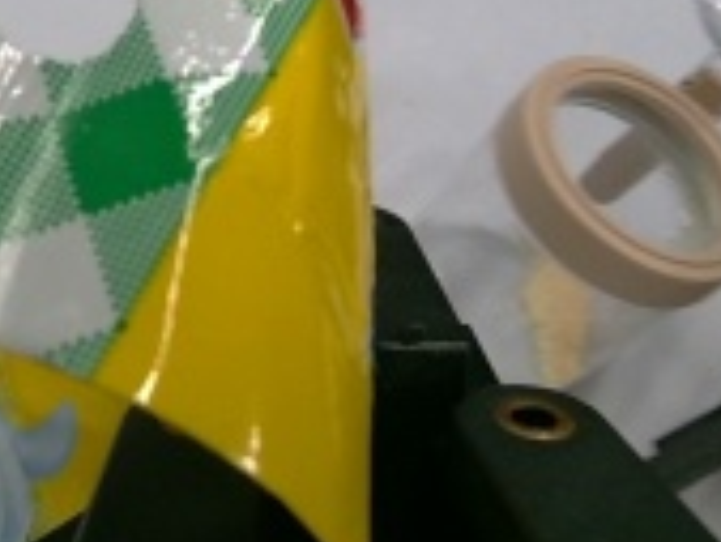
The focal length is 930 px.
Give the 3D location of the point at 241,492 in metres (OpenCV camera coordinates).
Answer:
(-0.009, 0.017, 0.068)

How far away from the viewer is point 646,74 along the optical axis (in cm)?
30.2

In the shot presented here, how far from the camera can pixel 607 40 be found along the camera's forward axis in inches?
18.67

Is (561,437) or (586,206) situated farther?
(586,206)

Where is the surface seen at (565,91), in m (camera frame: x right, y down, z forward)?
(0.059, -0.053, 0.284)

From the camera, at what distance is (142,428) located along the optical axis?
75 millimetres

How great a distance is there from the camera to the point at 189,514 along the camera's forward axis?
0.065 meters

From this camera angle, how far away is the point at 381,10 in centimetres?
41.6

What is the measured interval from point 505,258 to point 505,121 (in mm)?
40

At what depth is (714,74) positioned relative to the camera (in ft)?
1.003

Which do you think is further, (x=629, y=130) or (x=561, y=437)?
(x=629, y=130)

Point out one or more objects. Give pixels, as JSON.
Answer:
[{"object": "pouch", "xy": [249, 279]}]

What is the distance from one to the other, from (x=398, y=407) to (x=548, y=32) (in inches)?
15.84

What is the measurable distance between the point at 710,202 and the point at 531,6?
196 mm

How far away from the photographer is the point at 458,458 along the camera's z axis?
78mm

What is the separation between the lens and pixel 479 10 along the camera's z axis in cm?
44.5

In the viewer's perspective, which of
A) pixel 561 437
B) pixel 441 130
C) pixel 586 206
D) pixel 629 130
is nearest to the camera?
pixel 561 437
